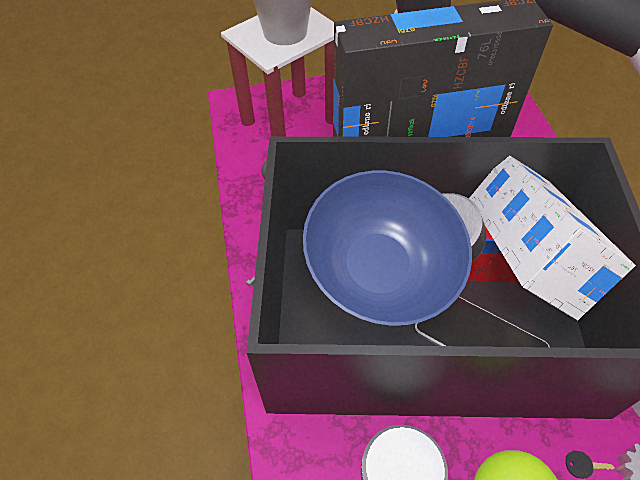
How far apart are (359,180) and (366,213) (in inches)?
1.58

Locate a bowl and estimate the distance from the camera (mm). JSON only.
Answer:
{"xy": [387, 248], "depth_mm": 560}

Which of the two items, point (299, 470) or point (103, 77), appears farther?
point (103, 77)

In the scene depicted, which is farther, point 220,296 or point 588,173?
point 220,296

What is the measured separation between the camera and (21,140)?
2.128 m

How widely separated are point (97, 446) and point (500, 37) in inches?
56.36

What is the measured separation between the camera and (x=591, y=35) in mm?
614

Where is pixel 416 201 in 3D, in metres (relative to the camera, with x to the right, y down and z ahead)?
(0.101, -0.040, 0.556)

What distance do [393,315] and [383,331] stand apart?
138 millimetres

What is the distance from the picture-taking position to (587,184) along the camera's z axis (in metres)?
0.623

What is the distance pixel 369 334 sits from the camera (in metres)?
0.639

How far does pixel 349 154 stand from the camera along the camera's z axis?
608 mm

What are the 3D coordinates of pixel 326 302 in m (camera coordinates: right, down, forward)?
(0.008, 0.078, 0.665)

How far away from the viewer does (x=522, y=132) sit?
836 millimetres

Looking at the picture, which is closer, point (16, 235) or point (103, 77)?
point (16, 235)

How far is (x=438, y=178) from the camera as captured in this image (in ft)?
2.095

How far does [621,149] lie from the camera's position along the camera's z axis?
2049 mm

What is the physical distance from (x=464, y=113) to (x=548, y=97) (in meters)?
1.861
